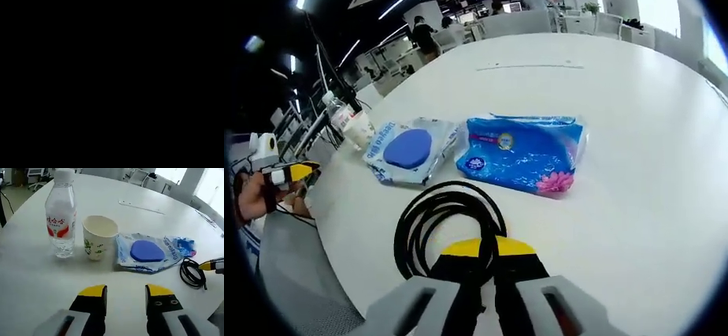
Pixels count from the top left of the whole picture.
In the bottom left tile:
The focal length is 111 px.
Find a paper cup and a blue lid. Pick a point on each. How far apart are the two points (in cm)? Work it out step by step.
Paper cup: at (98, 236), depth ≈ 18.2 cm
Blue lid: at (147, 251), depth ≈ 29.9 cm
Offset in the image plane ≈ 11.1 cm
Depth offset = 29.9 - 18.2 = 11.7 cm
Distance = √(offset in the image plane² + depth offset²) = √(11.1² + 11.7²) = 16.1 cm
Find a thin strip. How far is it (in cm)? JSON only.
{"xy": [141, 207], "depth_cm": 58.0}
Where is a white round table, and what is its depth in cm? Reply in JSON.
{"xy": [128, 191], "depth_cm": 75.7}
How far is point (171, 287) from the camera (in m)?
0.24
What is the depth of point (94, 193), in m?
0.53
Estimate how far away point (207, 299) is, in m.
0.23
